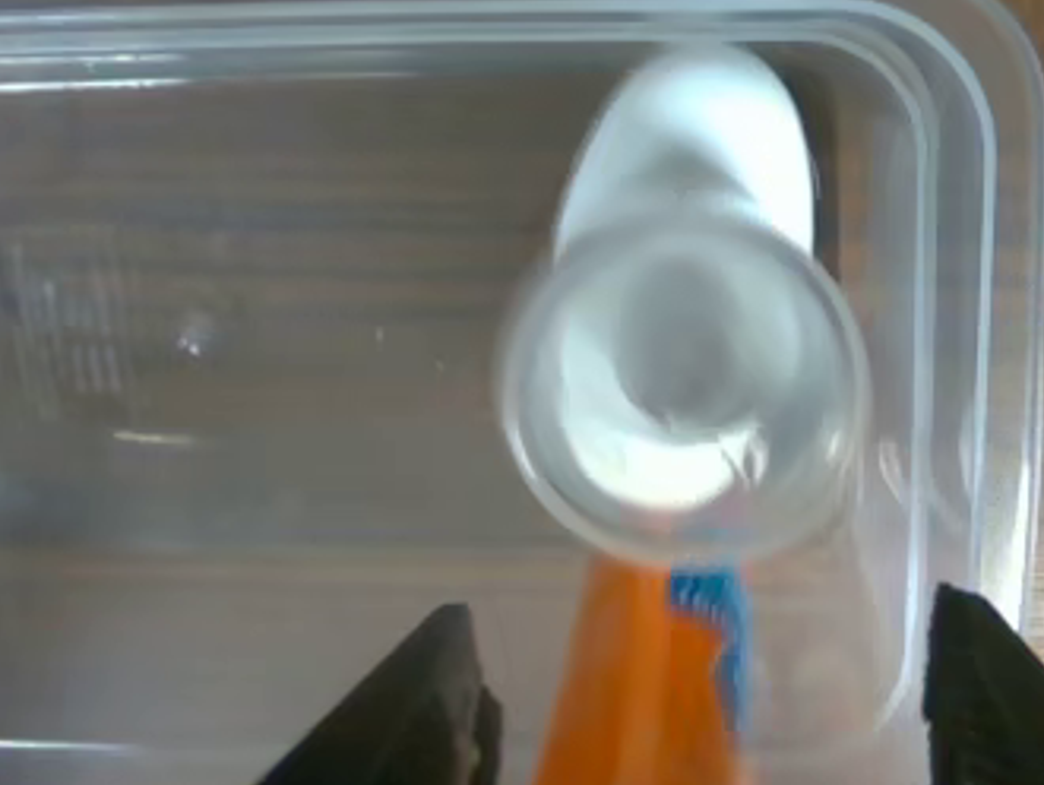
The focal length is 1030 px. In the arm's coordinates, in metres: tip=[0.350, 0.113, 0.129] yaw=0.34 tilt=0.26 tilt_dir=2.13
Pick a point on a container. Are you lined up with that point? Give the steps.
Container: pixel (105, 229)
Where the gripper would land: (700, 332)
Offset right in the picture ≈ -0.136 m
Offset up in the picture ≈ 0.023 m
Picture right, in the arm's axes = (cos(yaw), sin(yaw)) = (cos(0.34), sin(0.34)) = (0.943, 0.333)
Picture up, in the arm's axes = (-sin(yaw), cos(yaw)) = (-0.333, 0.943)
Move = offset right × picture right + offset up × picture up = -0.136 × (0.943, 0.333) + 0.023 × (-0.333, 0.943) = (-0.136, -0.024) m
Goal = tip + move = (0.350, 0.113) + (-0.136, -0.024) = (0.214, 0.089) m
Length of the move = √((-0.136)² + (-0.024)²) = 0.138 m
Lined up (within 0.02 m)? 0.138 ≥ 0.02, so no
